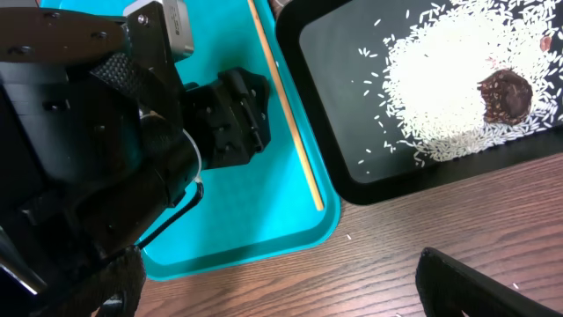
Query: Is the target, the black tray @ (319,45), left or right of where the fingers are?
Result: right
Query: how far is the black tray @ (319,45) off the gripper line vertically in the hand cam
Result: 2.2 in up
Query: The black tray @ (319,45): still ahead of the fingertips after they advance 4 in in the direction they face? (yes/no)
Result: yes
Query: Which way is the teal tray @ (255,221) from the fingertips, left or right, and how far?
Result: 1.1 in left
